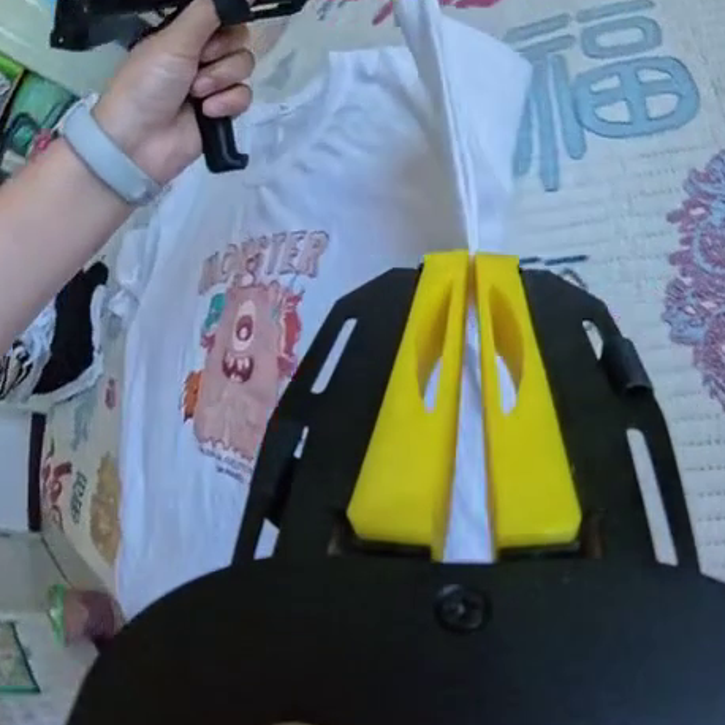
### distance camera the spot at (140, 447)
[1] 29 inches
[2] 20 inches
[2]

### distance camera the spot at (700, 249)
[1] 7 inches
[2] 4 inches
[1]

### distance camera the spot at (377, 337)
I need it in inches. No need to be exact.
4 inches

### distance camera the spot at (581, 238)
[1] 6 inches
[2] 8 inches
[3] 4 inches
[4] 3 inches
[2]

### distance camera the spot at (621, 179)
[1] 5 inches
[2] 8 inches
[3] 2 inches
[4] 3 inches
[2]

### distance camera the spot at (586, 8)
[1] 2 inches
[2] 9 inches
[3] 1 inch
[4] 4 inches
[2]

